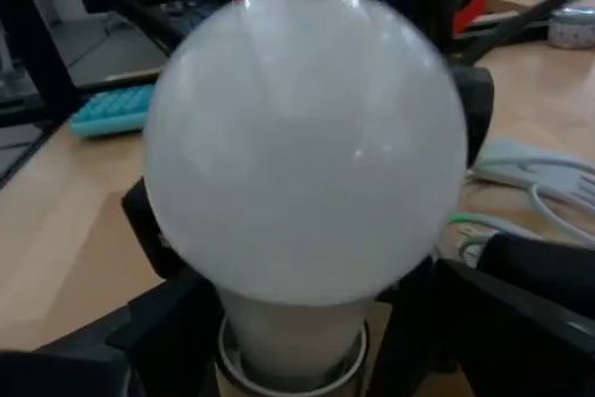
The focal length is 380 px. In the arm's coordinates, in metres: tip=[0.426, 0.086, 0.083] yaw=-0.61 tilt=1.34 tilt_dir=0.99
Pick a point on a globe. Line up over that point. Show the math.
Globe: pixel (302, 151)
Where the gripper would land: below the image
Gap right in the image ~ -0.002 m
Gap up in the image ~ -0.028 m, after correcting for the viewing angle (in raw pixels, the point is above the landing spot)
Image right, in the arm's axes = (cos(yaw), sin(yaw)) = (cos(-0.61), sin(-0.61)) = (0.820, -0.573)
Image up, in the arm's axes = (-sin(yaw), cos(yaw)) = (0.573, 0.820)
Move = gap right * image right + gap up * image up = -0.002 * (0.820, -0.573) + (-0.028) * (0.573, 0.820) = (-0.018, -0.022) m
Target = tip + move = (0.426, 0.086) + (-0.018, -0.022) = (0.408, 0.064) m
Distance to move = sqrt((-0.018)**2 + (-0.022)**2) = 0.028 m
Lined up to begin with (within 0.02 m)? 0.028 >= 0.02, so no
